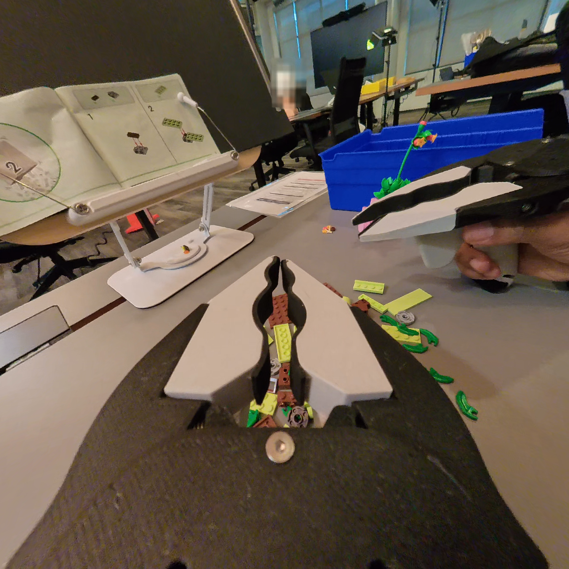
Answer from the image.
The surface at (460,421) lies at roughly 59 millimetres from the camera.
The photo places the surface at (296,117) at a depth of 2328 millimetres.
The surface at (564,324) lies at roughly 199 millimetres from the camera.
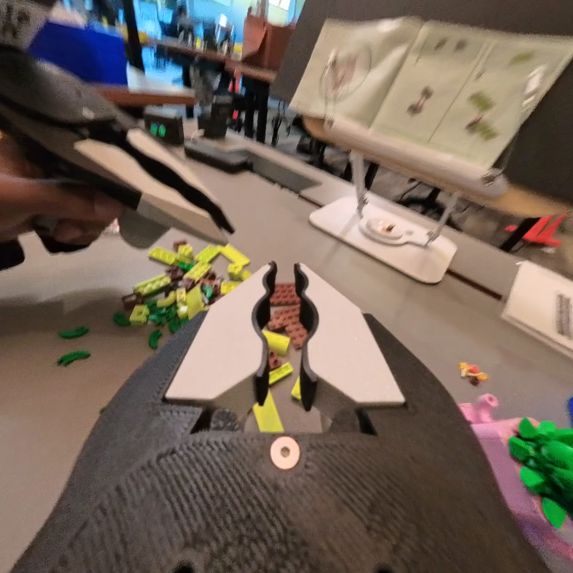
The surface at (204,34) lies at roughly 2083 millimetres from the camera.
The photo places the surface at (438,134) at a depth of 253 millimetres.
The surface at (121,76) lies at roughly 644 millimetres from the camera.
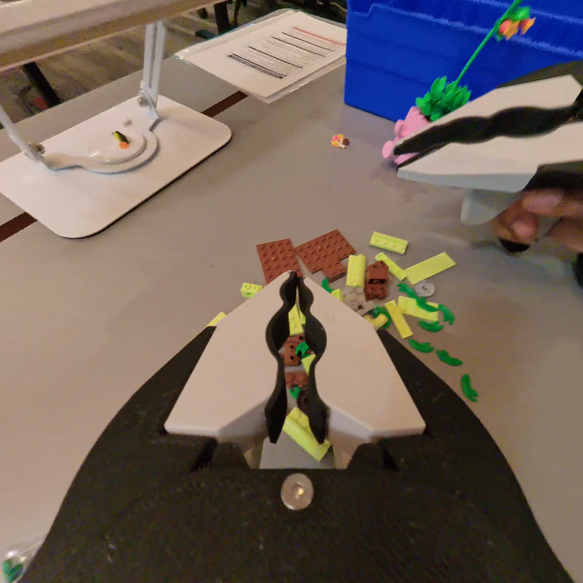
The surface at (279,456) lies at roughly 170 millimetres from the camera.
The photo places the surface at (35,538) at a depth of 151 millimetres.
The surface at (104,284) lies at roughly 240 millimetres from the camera.
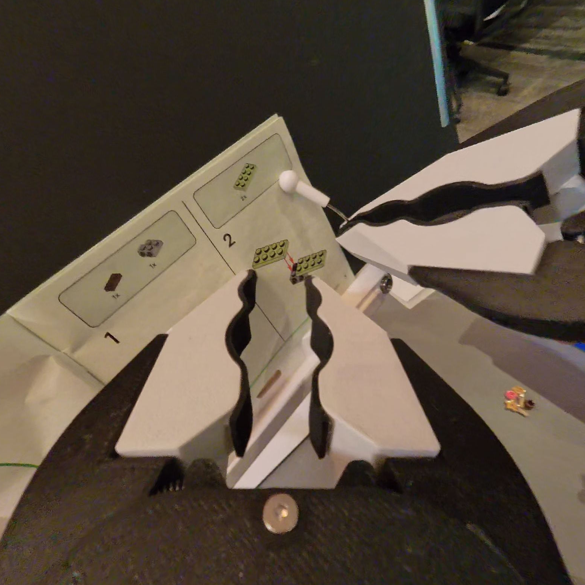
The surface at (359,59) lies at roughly 155 millimetres from the camera.
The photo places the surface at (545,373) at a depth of 278 millimetres.
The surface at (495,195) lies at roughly 117 millimetres from the camera.
